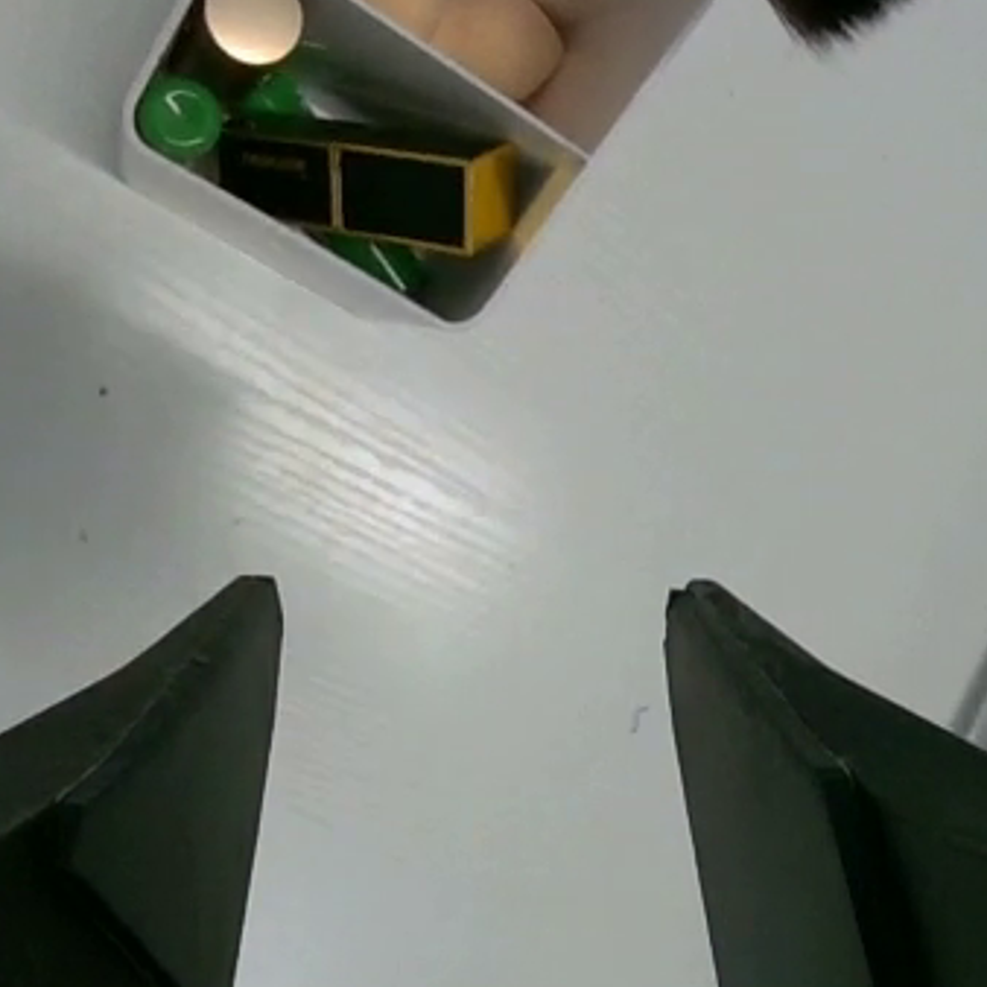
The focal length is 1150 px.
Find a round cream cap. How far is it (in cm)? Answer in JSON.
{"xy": [255, 10], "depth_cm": 24.0}
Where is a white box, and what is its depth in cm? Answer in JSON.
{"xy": [678, 1], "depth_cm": 26.0}
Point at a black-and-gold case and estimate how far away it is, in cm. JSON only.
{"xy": [401, 188], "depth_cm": 26.6}
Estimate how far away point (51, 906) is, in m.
0.071
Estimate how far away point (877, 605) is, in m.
0.416
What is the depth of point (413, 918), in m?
0.363
